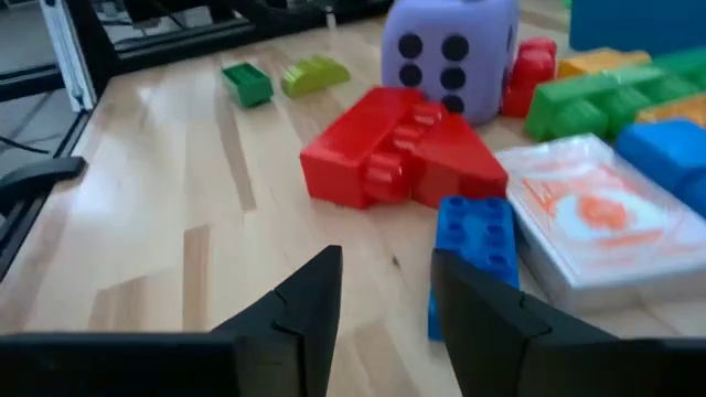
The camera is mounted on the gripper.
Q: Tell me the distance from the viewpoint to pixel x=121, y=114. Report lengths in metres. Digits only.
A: 0.367
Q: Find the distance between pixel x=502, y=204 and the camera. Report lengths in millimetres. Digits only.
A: 161
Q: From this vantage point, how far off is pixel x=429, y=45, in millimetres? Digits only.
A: 225
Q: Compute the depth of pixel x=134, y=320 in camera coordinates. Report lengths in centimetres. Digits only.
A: 16.5
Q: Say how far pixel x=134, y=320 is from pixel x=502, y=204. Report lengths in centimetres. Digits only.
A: 17.7
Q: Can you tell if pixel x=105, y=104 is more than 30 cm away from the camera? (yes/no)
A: Yes
